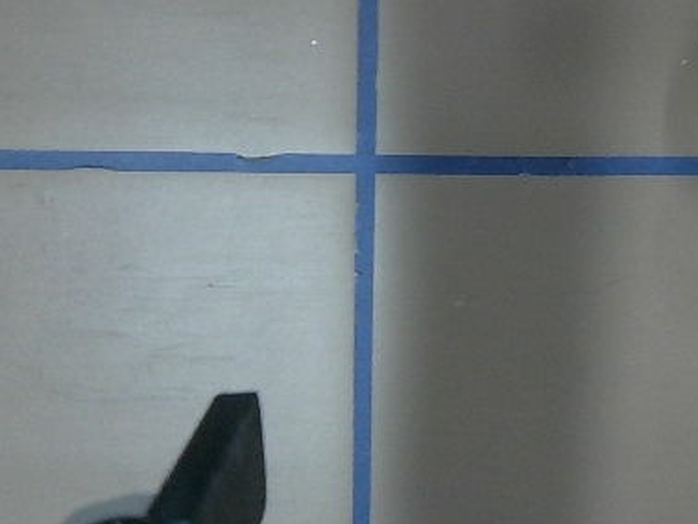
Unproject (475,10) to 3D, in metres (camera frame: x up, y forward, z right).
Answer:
(0.119, 0.394, 0.059)

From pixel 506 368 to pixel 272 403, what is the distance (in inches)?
4.71

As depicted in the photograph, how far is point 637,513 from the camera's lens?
0.45 meters

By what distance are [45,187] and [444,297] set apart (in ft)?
0.65

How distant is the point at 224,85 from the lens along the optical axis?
1.339 ft

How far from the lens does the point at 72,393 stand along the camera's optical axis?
448 mm

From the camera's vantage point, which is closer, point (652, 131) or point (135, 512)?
point (652, 131)

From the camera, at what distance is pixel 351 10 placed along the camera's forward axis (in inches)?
15.62

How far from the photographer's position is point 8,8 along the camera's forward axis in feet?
1.33

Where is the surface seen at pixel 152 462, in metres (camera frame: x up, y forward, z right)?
(-0.101, 0.455, -0.098)

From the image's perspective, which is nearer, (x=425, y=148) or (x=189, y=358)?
(x=425, y=148)

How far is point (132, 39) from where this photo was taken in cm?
40.6

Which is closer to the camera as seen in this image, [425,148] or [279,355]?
[425,148]

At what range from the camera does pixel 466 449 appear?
0.45 metres

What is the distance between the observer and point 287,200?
419mm

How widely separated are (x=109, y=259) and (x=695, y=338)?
0.967 ft

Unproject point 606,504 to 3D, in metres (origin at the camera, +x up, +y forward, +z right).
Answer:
(-0.128, 0.448, 0.136)

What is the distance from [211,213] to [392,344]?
0.361 feet

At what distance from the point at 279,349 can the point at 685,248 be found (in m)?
0.21

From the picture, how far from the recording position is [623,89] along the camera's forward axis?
1.307 ft

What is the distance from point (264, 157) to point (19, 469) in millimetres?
202
